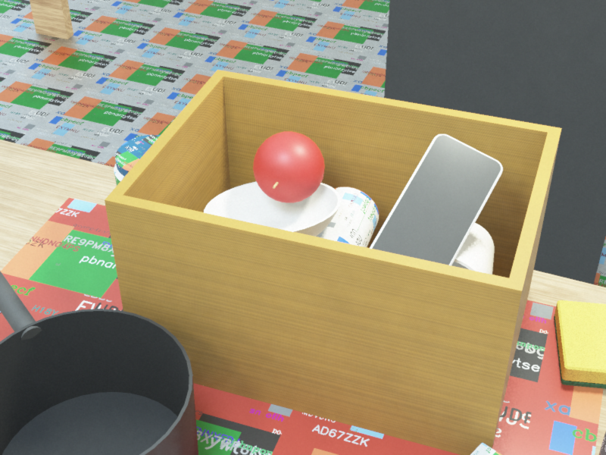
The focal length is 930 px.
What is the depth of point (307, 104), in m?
1.013
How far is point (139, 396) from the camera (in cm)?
94.6
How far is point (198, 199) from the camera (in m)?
1.033
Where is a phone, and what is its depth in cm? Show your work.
Position in the image: (439, 202)
Endpoints: (405, 188), (472, 225)
Span in pixels = sqrt((472 - 405)^2 + (225 - 188)^2) = 77 px
Physical span ≈ 7.4 cm
Depth = focal length * physical span / span in pixels = 930 * 7.4 / 77 = 89.4 cm
